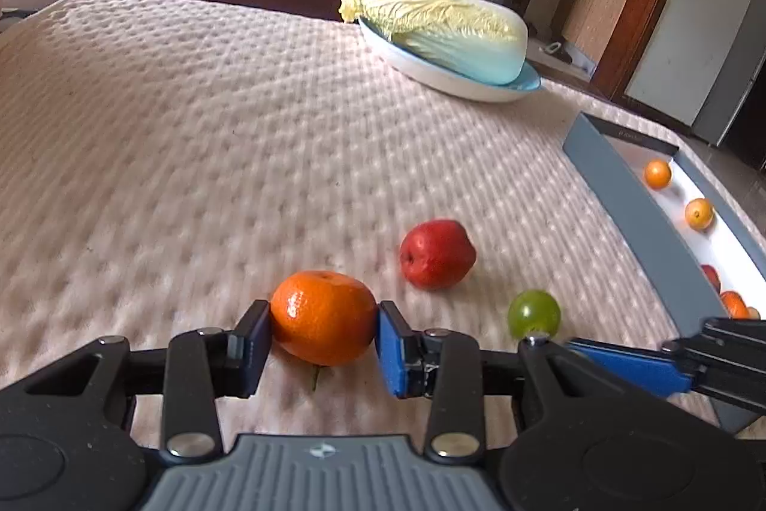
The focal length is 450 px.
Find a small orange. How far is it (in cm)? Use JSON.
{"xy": [323, 313], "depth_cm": 13.5}
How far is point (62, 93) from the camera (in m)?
0.266
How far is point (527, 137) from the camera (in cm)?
37.6
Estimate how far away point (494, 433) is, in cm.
14.9
